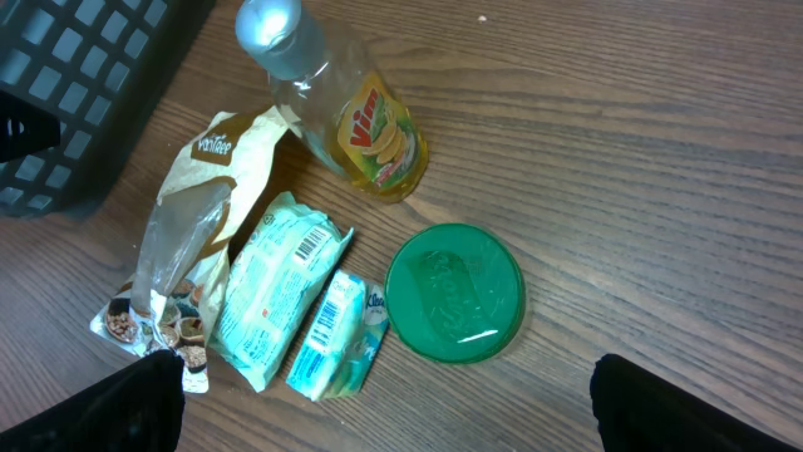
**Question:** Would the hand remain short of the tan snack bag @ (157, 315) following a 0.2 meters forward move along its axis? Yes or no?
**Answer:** no

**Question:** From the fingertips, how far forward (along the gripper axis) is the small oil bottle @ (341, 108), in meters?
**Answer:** 0.135 meters

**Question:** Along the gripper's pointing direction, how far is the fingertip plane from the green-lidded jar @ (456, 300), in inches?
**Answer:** 3.3 inches

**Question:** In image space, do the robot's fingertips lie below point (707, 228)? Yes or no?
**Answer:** yes

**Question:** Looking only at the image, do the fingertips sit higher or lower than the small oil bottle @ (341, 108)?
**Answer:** lower

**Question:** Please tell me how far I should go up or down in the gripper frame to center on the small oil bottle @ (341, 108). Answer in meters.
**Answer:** up 0.040 meters

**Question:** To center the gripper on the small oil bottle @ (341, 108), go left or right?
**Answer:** left

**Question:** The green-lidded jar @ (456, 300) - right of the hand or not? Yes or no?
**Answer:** yes

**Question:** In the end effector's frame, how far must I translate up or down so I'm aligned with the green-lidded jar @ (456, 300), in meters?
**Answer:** down 0.039 meters

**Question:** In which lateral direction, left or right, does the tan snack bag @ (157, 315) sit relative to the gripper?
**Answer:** left

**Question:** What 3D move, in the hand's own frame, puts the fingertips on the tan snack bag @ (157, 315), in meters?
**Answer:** left 0.157 meters, down 0.092 meters, forward 0.141 meters

